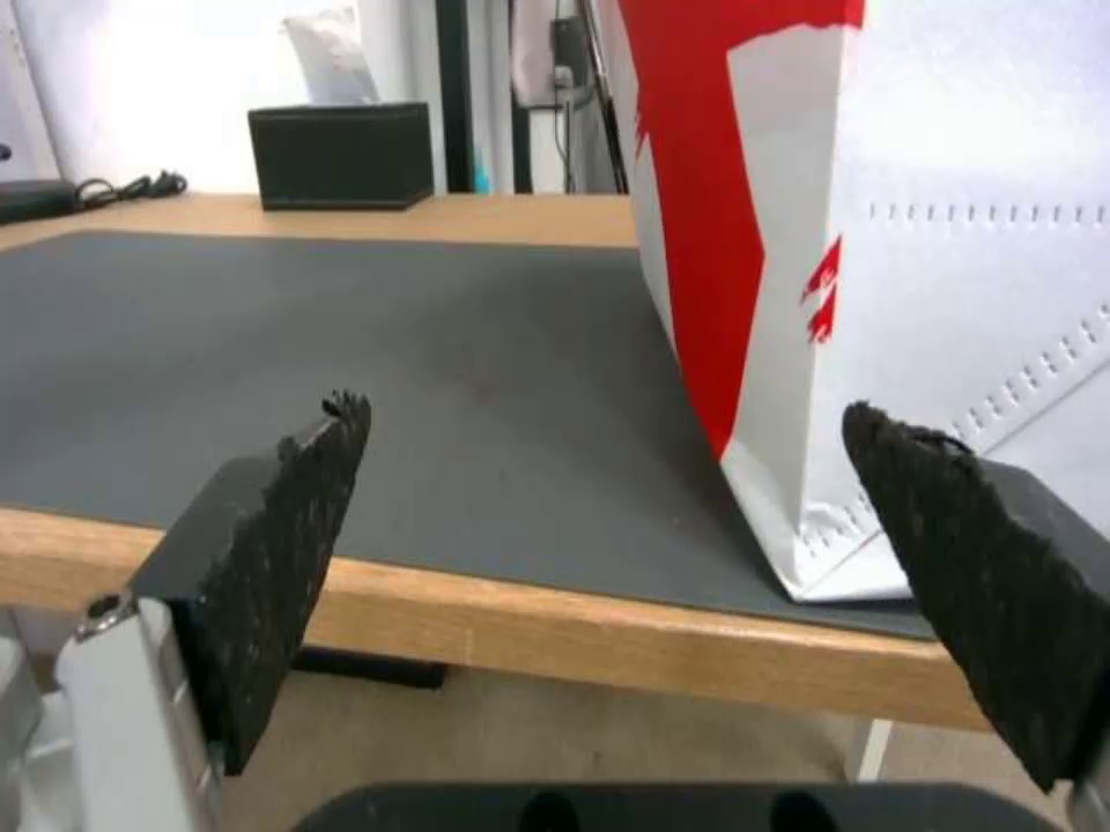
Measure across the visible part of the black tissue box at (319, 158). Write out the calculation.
True span ≈ 22.4 cm
Opposite edges: (256, 160), (430, 155)
Span in the image = √((430 − 256)² + (160 − 155)²) = 174 px
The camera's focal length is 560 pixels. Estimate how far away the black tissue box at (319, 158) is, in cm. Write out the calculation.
Depth = focal length × true span ÷ span in the image = 560 × 22.4 ÷ 174 = 72.1 cm
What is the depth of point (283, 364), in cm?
36.0
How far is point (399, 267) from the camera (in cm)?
52.2
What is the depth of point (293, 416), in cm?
30.9
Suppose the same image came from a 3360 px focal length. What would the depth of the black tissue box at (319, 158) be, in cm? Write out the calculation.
Depth = focal length × true span ÷ span in the image = 3360 × 22.4 ÷ 174 = 432.6 cm
